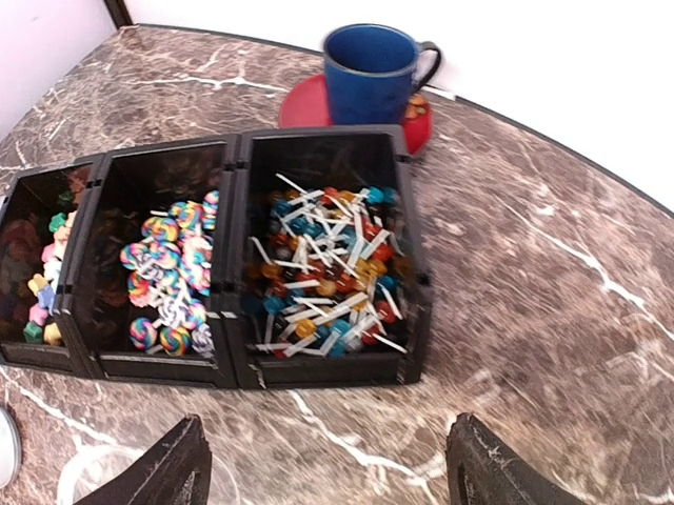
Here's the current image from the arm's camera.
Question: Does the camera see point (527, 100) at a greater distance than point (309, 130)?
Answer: Yes.

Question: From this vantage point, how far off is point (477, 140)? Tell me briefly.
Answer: The z-distance from the camera to point (477, 140) is 35.0 cm.

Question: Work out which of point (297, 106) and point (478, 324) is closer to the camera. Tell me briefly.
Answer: Out of point (297, 106) and point (478, 324), closest to the camera is point (478, 324).

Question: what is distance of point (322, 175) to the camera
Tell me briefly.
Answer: The depth of point (322, 175) is 29.1 cm.

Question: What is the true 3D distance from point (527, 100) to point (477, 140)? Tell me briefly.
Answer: Point (527, 100) and point (477, 140) sit about 9.4 cm from each other.

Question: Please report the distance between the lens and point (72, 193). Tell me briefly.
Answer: Measured from the camera, point (72, 193) is 28.4 cm away.

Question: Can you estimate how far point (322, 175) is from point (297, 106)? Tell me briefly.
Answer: Between point (297, 106) and point (322, 175), the distance is 11.2 cm.

